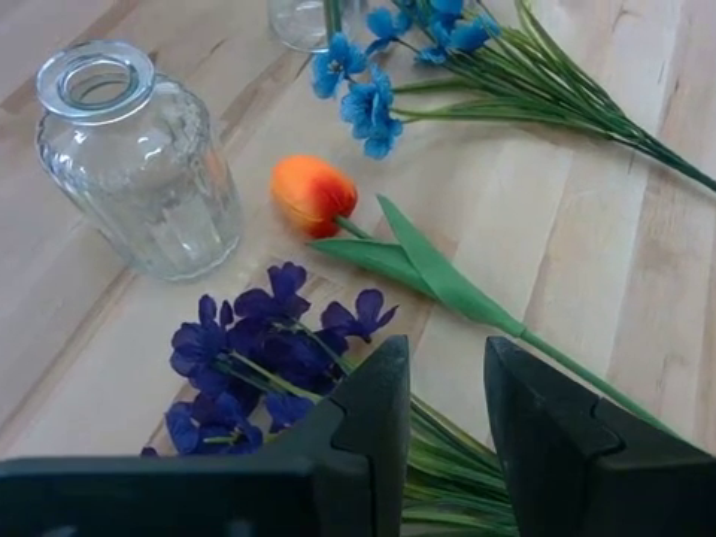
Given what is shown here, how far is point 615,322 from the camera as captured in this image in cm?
23.1

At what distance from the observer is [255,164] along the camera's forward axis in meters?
0.271

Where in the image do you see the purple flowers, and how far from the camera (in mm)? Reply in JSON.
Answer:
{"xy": [260, 351], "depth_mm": 198}

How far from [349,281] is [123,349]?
0.105 metres

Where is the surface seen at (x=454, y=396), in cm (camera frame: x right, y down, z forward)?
(4.4, 5.8, 21.4)

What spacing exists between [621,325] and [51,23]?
37.7cm

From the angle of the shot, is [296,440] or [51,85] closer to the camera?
[296,440]

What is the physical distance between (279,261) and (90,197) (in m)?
0.086

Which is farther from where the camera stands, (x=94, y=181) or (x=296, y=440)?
(x=94, y=181)

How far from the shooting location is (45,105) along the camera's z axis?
0.535 ft

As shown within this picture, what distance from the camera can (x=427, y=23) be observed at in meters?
0.314

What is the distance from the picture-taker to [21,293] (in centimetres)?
23.4

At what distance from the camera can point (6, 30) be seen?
311 millimetres

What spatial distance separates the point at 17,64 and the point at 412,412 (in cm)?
29.9

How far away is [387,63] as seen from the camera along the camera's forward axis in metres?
0.311

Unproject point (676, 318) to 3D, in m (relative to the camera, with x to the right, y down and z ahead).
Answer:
(0.164, 0.026, 0.233)

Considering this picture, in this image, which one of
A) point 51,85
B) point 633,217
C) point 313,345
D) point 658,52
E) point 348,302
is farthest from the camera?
point 658,52

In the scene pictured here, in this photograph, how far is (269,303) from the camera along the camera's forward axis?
201 mm
